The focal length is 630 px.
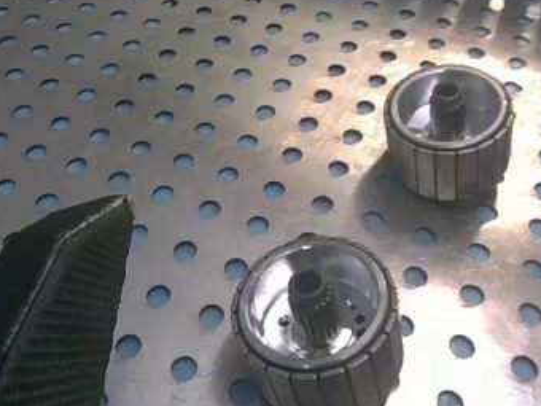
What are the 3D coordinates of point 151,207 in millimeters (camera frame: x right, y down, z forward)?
(-35, 1, 187)

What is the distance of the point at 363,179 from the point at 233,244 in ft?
0.153

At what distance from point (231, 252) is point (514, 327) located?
0.078m

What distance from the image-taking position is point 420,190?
186 millimetres

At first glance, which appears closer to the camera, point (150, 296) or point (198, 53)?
point (150, 296)

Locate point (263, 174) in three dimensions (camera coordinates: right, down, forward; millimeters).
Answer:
(-2, -9, 196)

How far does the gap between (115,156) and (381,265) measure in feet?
0.319

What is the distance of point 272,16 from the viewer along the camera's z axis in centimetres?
25.0

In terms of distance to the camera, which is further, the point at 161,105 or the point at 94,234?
the point at 161,105

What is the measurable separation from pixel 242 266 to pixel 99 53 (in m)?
0.110

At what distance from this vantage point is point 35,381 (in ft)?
0.223

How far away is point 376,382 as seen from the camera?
141 millimetres

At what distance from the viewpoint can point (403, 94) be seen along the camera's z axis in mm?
186

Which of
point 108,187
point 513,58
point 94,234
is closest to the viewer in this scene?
point 94,234

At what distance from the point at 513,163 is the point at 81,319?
0.159 m

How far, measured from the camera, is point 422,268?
0.175 metres

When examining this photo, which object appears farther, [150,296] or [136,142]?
[136,142]

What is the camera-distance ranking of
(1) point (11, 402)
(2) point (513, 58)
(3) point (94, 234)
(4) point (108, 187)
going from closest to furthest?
(1) point (11, 402) < (3) point (94, 234) < (4) point (108, 187) < (2) point (513, 58)

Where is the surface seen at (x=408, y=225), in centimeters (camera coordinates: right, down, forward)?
(4.0, 0.6, 18.4)

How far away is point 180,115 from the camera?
0.212m

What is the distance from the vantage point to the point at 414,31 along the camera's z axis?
244 millimetres

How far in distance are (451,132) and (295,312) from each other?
3.02 inches

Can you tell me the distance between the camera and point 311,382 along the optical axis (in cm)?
13.3
